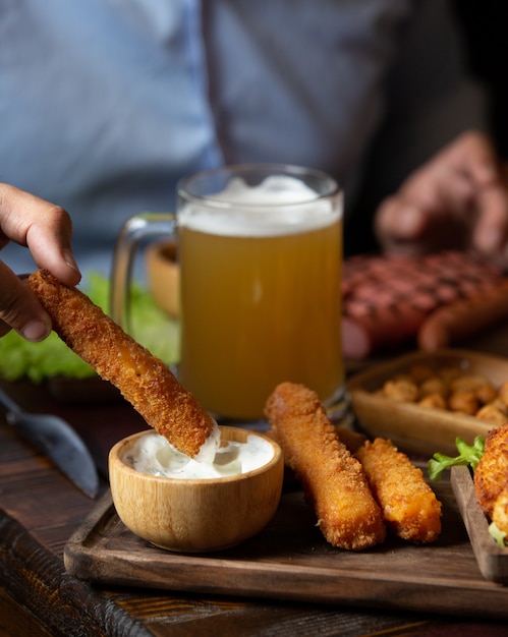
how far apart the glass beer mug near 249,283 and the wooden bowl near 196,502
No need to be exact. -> It's about 22 cm.
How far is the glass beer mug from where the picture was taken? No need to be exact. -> Approximately 81 cm.
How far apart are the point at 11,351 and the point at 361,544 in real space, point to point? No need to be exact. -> Just about 37 cm.
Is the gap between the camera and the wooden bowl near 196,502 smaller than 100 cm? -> Yes
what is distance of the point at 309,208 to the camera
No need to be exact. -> It's 81 cm away.
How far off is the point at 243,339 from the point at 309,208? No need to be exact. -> Straight line: 9 cm.
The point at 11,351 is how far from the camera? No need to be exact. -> 93 cm.
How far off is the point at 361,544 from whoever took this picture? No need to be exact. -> 63 cm.
